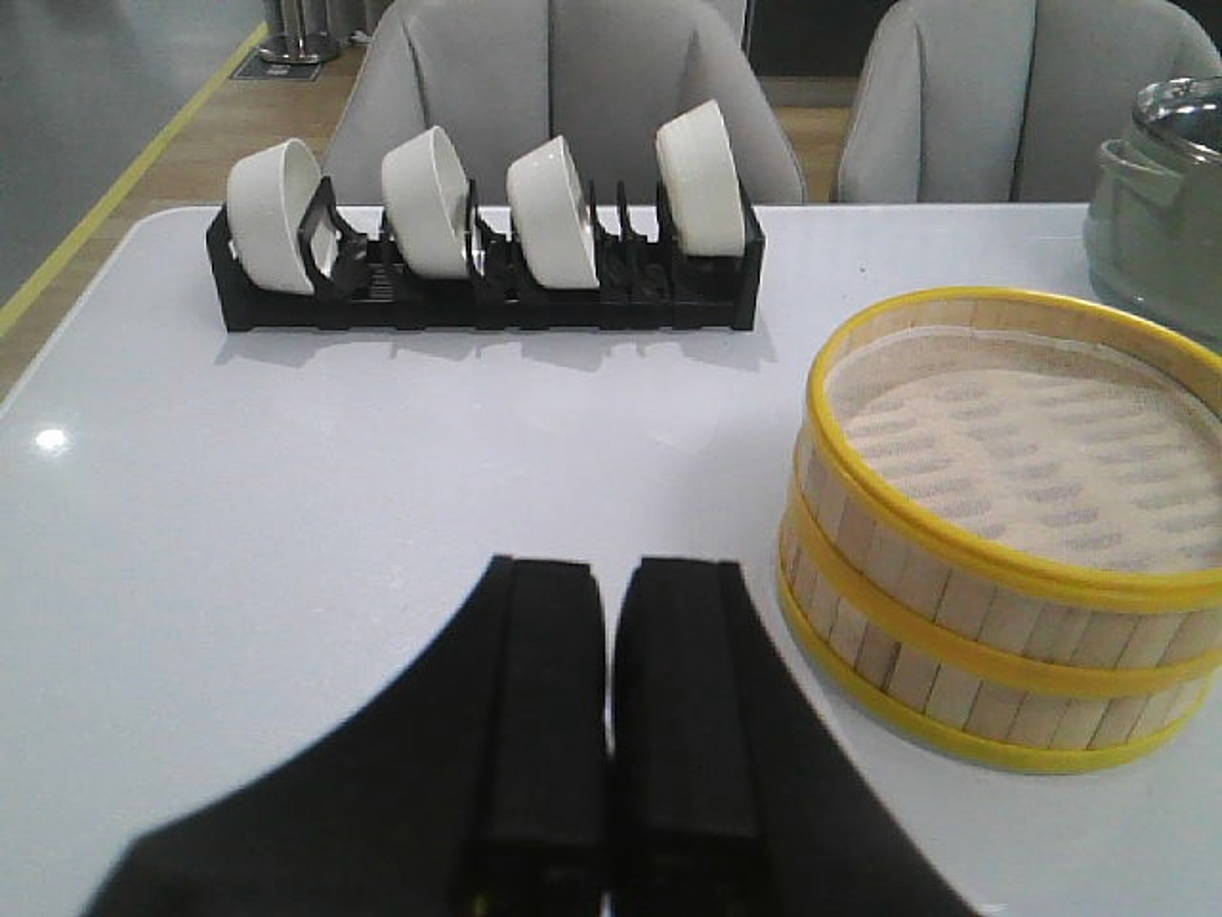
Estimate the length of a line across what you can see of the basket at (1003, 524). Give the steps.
Real size ≈ 24.7 cm
Edge pixels: (1000, 291), (1000, 765)
Size in the image = 765 - 291 = 474 px
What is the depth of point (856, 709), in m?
0.458
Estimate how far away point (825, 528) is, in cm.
44.1
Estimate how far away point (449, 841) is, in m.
0.066
